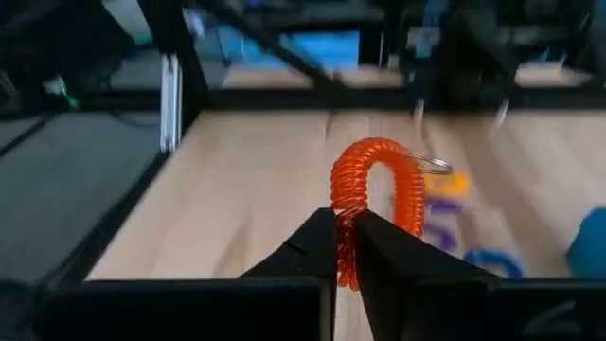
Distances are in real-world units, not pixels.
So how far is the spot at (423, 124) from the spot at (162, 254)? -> 15.0 inches
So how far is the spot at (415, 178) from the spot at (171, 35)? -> 17.0 inches
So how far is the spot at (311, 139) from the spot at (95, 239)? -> 11.6 inches
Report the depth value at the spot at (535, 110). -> 17.2 inches
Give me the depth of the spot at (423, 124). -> 17.5 inches
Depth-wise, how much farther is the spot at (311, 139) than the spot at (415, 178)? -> 12.8 inches
